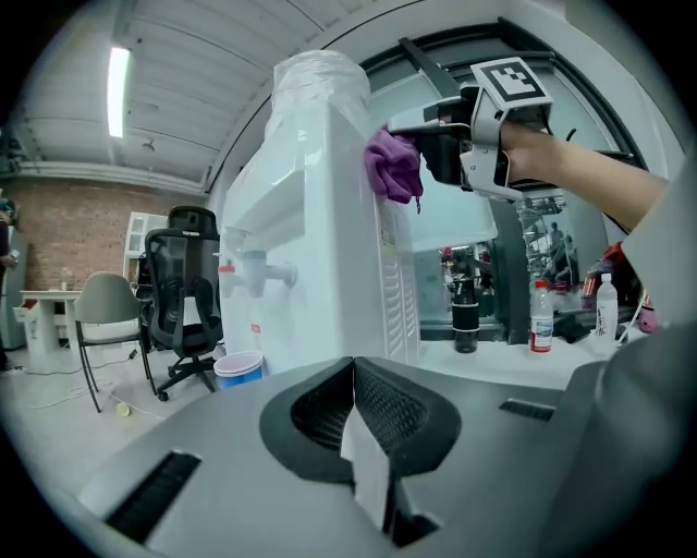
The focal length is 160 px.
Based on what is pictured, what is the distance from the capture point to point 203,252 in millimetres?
760

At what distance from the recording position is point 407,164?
17.2 centimetres

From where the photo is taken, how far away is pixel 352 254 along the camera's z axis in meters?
0.133

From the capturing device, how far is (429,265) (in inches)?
34.71

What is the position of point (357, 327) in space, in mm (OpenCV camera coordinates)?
(6, 40, 130)

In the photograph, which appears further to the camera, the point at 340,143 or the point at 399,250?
the point at 399,250

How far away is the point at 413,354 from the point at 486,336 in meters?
0.457

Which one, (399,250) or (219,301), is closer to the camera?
(399,250)

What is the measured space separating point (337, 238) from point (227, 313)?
0.898 ft

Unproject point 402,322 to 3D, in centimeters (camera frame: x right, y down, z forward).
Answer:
(7.8, 6.5, 23.3)

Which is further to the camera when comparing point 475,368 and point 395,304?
point 475,368

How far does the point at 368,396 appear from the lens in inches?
3.27

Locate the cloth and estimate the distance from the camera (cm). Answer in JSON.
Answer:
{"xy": [394, 167], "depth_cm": 17.6}

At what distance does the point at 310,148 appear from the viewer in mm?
125

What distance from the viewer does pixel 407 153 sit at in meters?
0.161

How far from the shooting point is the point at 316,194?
4.72 inches

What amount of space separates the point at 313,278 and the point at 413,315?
0.759 ft

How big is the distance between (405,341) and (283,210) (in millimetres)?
254
